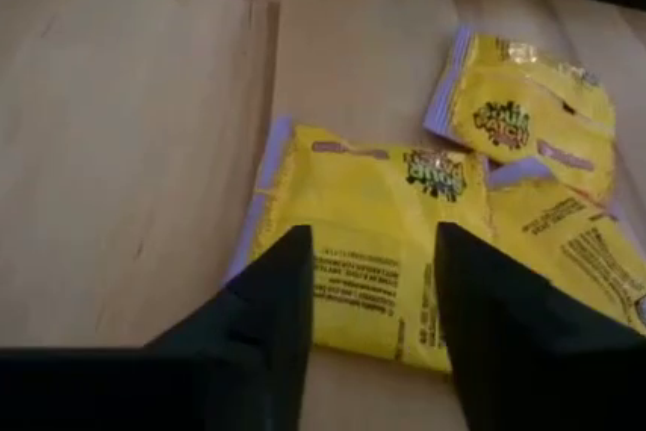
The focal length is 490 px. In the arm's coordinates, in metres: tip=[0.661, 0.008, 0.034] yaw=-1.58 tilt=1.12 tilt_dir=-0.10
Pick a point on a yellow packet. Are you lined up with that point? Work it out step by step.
Yellow packet: at (371, 195)
Where the gripper would land if lowered vertically: (340, 297)
Gap right in the image: about 0.010 m
Gap up in the image: about 0.033 m
Image right, in the arm's axes = (cos(yaw), sin(yaw)) = (cos(-1.58), sin(-1.58)) = (-0.009, -1.000)
Image up, in the arm's axes = (-sin(yaw), cos(yaw)) = (1.000, -0.009)
Move = gap right * image right + gap up * image up = 0.010 * (-0.009, -1.000) + 0.033 * (1.000, -0.009) = (0.033, -0.010) m
Target = tip + move = (0.661, 0.008) + (0.033, -0.010) = (0.694, -0.002) m
Length of the move = sqrt(0.033^2 + (-0.010)^2) = 0.034 m
Lined up (within 0.02 m)? 0.034 >= 0.02, so no
